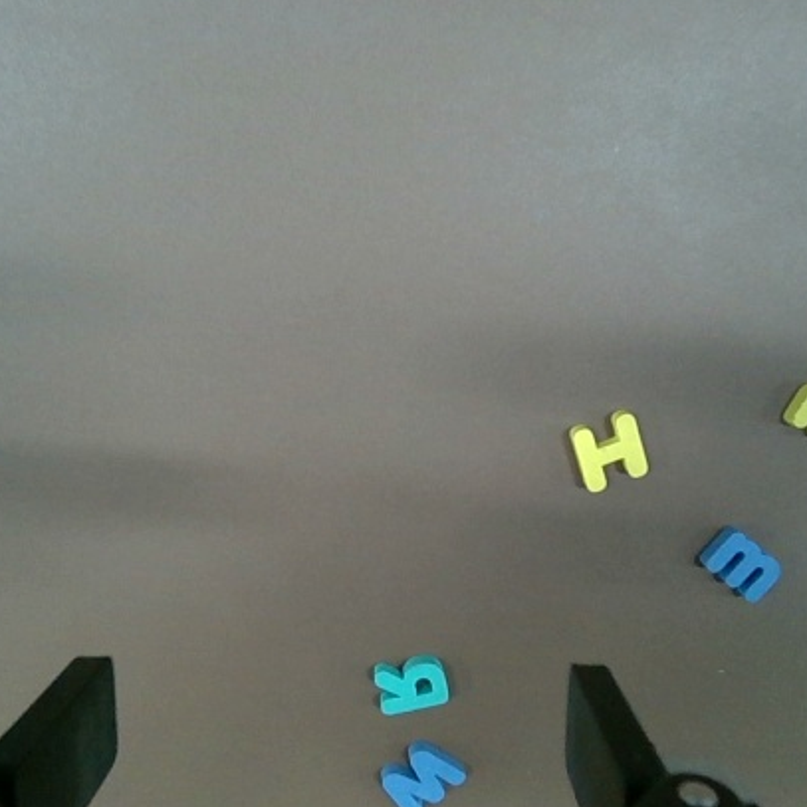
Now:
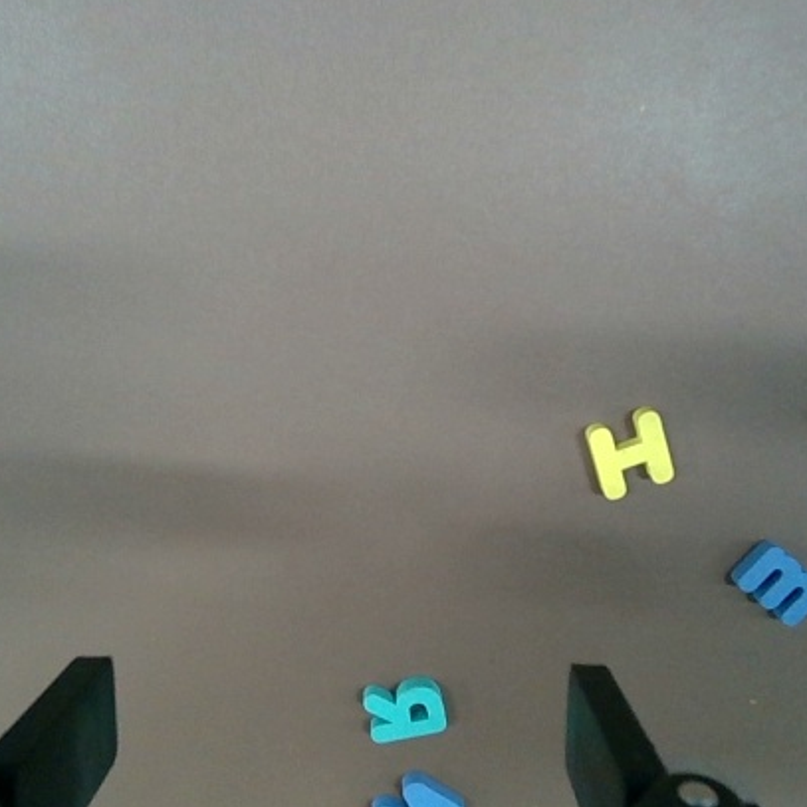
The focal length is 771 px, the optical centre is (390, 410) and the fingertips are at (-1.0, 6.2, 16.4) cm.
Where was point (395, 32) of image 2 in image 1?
[398, 80]
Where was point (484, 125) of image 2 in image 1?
[478, 163]
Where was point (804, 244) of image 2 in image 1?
[758, 266]
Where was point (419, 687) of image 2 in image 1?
[424, 663]
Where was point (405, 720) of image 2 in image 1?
[411, 693]
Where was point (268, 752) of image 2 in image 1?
[285, 726]
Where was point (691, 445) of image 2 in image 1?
[662, 442]
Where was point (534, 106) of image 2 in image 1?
[522, 146]
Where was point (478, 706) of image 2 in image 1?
[477, 680]
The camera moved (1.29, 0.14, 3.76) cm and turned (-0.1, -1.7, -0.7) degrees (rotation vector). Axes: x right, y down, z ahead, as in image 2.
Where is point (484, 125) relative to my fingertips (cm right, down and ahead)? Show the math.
Match in image 1: (478, 163)
Lens distortion: small
Corrected for the turn = (478, 163) rotated by (0.1, 1.7, 0.7) degrees = (504, 162)
Disparity in y = 162 − 125 = 37 px
Pixels from centre = 162 − 410 = -248 px
Depth = (focal length × move down − pixels from centre × move ahead) / disparity = (771 × 0.14 − (-248) × 3.76) / 37 = (107.94 − (-932.48)) / 37 = 1040.42 / 37 = 28.1 cm
Right of the camera = (x − centre x) × depth / focal length = (484 − 390) × 28.1 / 771 = 3.4 cm
Down from the camera = (y − centre y) × depth / focal length = (125 − 410) × 28.1 / 771 = -10.4 cm
From the fingertips = (right, down, depth) − fingertips = (3.4, -10.4, 28.1) − (-1.0, 6.2, 16.4) = (4.4, -16.6, 11.7) cm
Would the fingertips close on that exact spot? no
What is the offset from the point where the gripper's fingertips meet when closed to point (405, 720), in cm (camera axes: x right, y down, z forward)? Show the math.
Match in image 1: (411, 693)
Lens distortion: small
Corrected for the turn = (411, 693) rotated by (0.1, 1.7, 0.7) degrees = (430, 692)
Disparity in y = 692 − 720 = -28 px
Pixels from centre = 692 − 410 = 282 px
Depth = (focal length × move down − pixels from centre × move ahead) / disparity = (771 × 0.14 − 282 × 3.76) / (-28) = (107.94 − 1060.32) / (-28) = -952.38 / (-28) = 34.0 cm
Right of the camera = (x − centre x) × depth / focal length = (405 − 390) × 34.0 / 771 = 0.7 cm
Down from the camera = (y − centre y) × depth / focal length = (720 − 410) × 34.0 / 771 = 13.7 cm
From the fingertips = (right, down, depth) − fingertips = (0.7, 13.7, 34.0) − (-1.0, 6.2, 16.4) = (1.7, 7.5, 17.6) cm
Would the fingertips close on that exact spot? no
